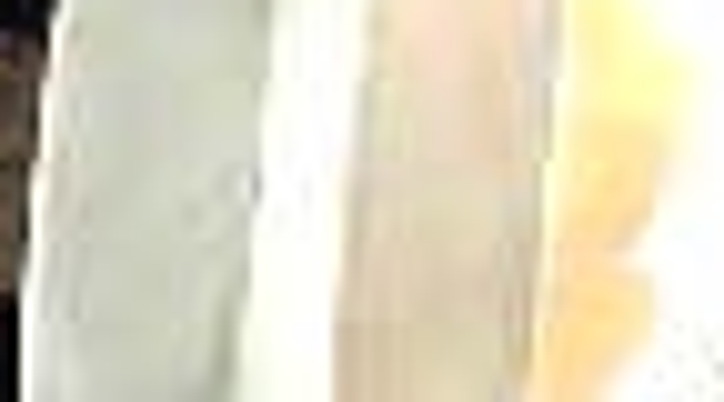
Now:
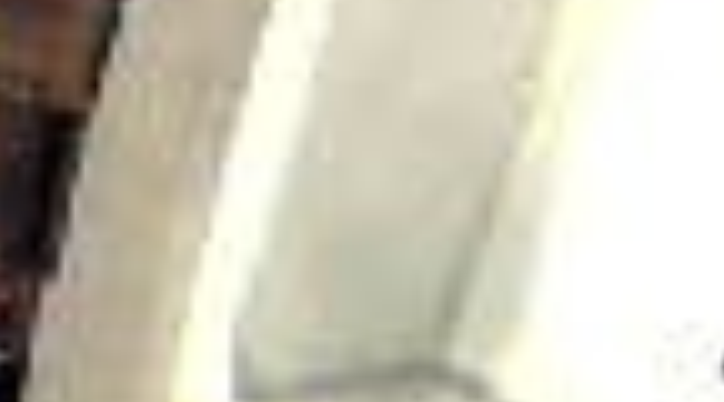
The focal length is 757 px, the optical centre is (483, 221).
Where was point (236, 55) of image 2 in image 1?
hidden
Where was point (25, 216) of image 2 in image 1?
out of view
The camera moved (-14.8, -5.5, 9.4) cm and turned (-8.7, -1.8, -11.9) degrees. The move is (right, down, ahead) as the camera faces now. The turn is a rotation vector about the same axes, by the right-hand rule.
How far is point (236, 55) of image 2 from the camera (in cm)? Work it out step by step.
Same point in image 1: hidden, so can't triangulate
Depth by eye ≈ 173.2 cm
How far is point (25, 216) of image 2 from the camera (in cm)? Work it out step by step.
Same point in image 1: out of view, so can't triangulate
Depth by eye ≈ 210.4 cm
